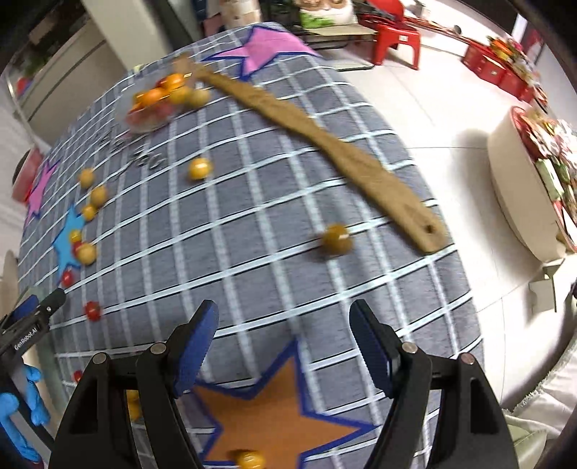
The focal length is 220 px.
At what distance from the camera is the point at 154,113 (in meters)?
0.192

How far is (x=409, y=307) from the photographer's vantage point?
0.469ft

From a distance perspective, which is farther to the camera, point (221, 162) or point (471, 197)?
point (471, 197)

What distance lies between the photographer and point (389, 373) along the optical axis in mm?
62

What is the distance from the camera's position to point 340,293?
6.05 inches

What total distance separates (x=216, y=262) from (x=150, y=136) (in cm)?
20.3

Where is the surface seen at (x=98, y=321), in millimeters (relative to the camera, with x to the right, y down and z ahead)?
(-200, 82, 169)

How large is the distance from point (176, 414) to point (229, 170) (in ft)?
0.622

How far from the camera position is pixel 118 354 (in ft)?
0.518

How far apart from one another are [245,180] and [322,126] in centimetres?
9.4

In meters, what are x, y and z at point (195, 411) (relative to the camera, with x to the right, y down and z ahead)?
(-0.074, 0.140, 0.139)

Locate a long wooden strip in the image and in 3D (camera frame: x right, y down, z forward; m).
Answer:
(324, 144), at (0.037, -0.089, 0.178)

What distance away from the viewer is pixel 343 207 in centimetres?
16.9

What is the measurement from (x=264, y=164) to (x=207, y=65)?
0.257 metres

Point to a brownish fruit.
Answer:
(336,239)

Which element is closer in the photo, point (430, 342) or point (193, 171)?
point (430, 342)

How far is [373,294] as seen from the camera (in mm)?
150

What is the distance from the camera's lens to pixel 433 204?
0.158 m

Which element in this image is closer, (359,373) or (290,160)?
(359,373)
